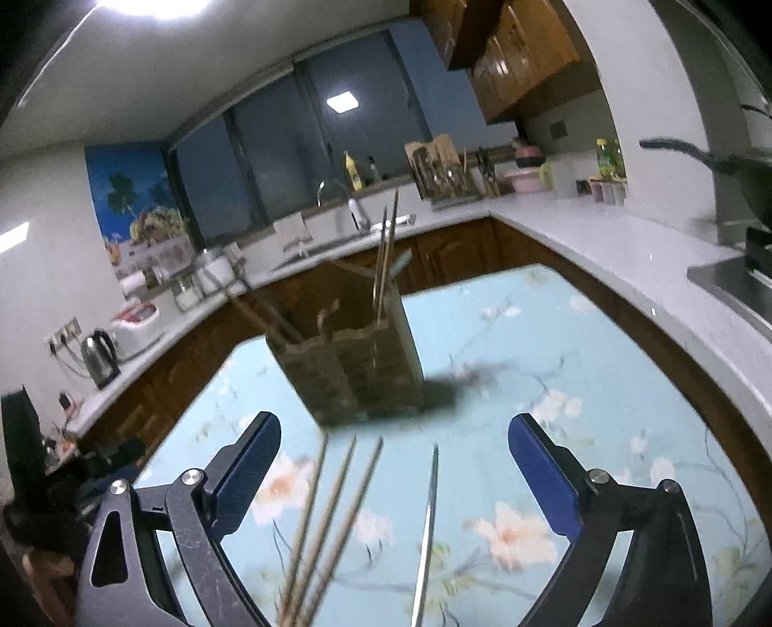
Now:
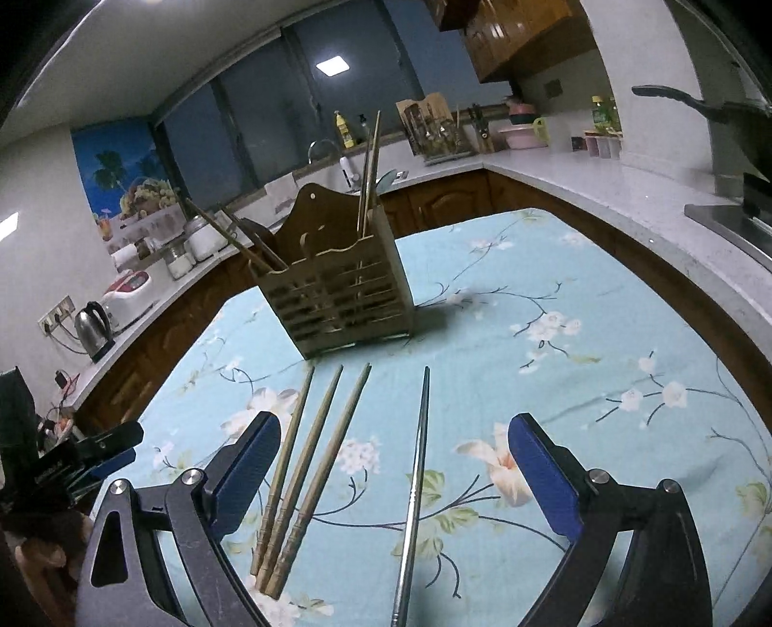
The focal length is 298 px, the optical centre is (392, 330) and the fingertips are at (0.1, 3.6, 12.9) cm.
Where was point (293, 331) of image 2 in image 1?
[308, 401]
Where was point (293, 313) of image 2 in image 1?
[308, 386]
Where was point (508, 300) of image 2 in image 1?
[513, 376]
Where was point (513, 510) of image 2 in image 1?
[509, 579]
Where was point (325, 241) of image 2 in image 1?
[341, 319]
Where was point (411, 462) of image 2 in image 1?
[421, 534]
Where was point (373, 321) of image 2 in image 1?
[386, 397]
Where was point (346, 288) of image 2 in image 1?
[360, 366]
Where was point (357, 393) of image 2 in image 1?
[371, 465]
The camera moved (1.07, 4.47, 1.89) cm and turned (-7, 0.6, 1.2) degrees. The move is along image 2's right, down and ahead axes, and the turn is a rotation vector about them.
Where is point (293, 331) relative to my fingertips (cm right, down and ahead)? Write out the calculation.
In image 1: (308, 401)
Lens distortion: too large to triangulate
Depth by eye ≈ 33.3 cm
Right of the camera ≈ -11.5 cm
Down from the camera ≈ 0.0 cm
Offset = (right, down, depth) − fingertips = (-11.5, 0.0, 33.3) − (0.1, 3.6, 12.9) = (-11.6, -3.6, 20.4) cm
Would closing now pinch that exact spot? no
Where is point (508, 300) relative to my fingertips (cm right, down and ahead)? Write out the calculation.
In image 1: (513, 376)
Lens distortion: too large to triangulate
Depth by eye ≈ 31.2 cm
Right of the camera ≈ 12.9 cm
Down from the camera ≈ -3.4 cm
Offset = (right, down, depth) − fingertips = (12.9, -3.4, 31.2) − (0.1, 3.6, 12.9) = (12.8, -7.0, 18.3) cm
Would closing now pinch that exact spot? no
